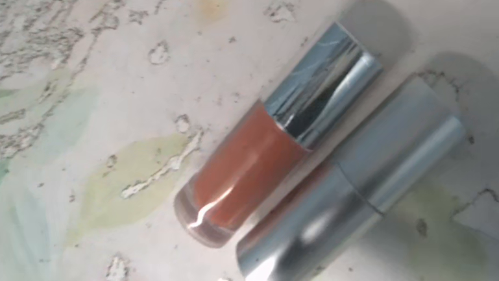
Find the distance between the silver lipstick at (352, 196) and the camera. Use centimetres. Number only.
12.2
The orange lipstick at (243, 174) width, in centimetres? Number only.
2.2
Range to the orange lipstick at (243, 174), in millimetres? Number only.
128
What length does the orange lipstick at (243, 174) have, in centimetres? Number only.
7.4
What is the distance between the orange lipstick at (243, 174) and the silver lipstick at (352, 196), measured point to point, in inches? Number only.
1.2
